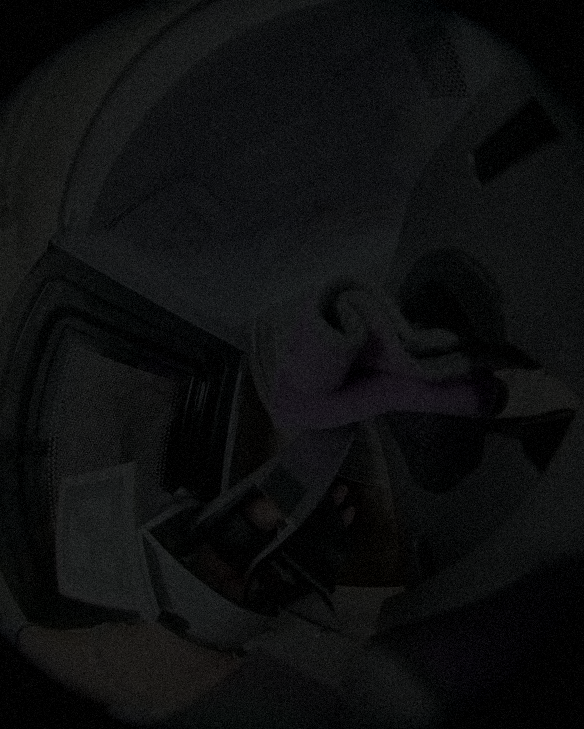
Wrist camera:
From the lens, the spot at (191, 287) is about 0.165 m away.
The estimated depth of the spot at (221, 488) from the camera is 0.171 m.
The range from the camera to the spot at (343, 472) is 0.113 m.
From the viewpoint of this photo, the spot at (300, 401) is 0.101 m away.
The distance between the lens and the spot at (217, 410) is 0.185 m.
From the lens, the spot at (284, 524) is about 0.057 m away.
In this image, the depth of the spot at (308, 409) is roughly 0.098 m.
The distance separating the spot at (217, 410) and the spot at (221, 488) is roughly 0.095 m.
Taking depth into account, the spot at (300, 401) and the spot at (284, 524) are 0.064 m apart.
